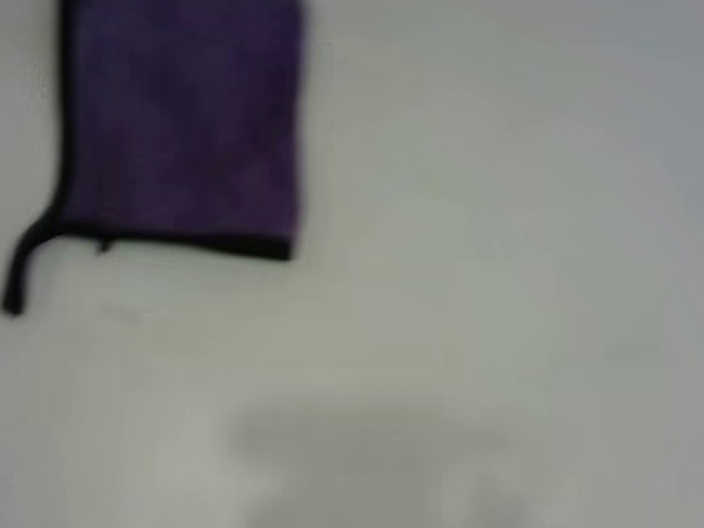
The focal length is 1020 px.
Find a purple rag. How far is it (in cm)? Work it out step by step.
Location: (180, 62)
Edge pixels: (62, 136), (297, 177)
Span in the image = √((297 - 62)² + (177 - 136)²) = 239 px
Actual span ≈ 10.5 cm
Distance = focal length · actual span / span in the image = 1020 · 10.5 / 239 = 44.8 cm
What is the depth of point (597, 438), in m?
0.47
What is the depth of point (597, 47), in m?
0.50
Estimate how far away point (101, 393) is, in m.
0.45
